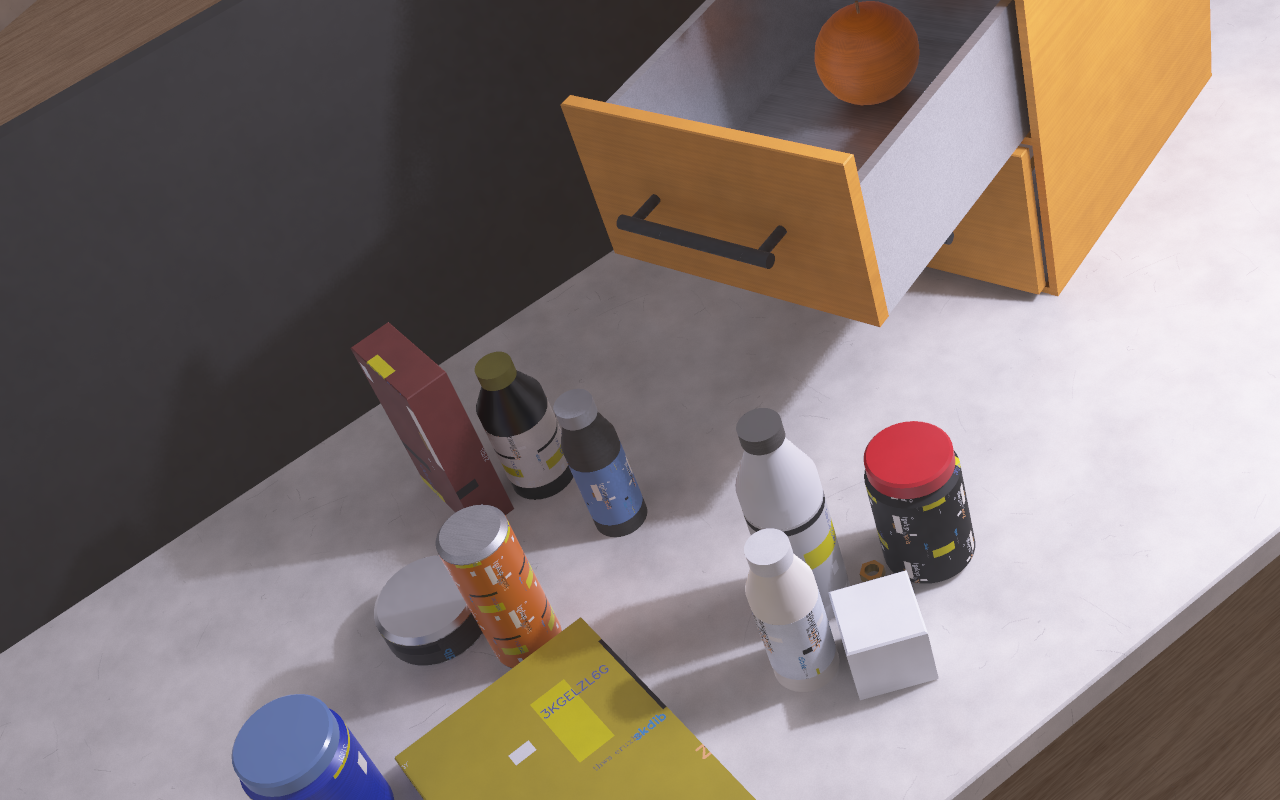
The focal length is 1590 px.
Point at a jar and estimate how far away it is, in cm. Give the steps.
Position in the image: (304, 755)
Edges: (233, 747), (361, 747)
Size in the image = 361 - 233 = 128 px
Real size ≈ 8.4 cm
Distance = focal length × real size / size in the image = 1590 × 8.4 / 128 = 104.3 cm
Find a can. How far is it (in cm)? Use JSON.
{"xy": [425, 614], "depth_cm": 119.0}
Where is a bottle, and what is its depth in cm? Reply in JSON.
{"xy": [521, 428], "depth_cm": 123.5}
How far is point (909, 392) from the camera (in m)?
1.264
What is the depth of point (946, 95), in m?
1.078
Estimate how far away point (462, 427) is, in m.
1.217
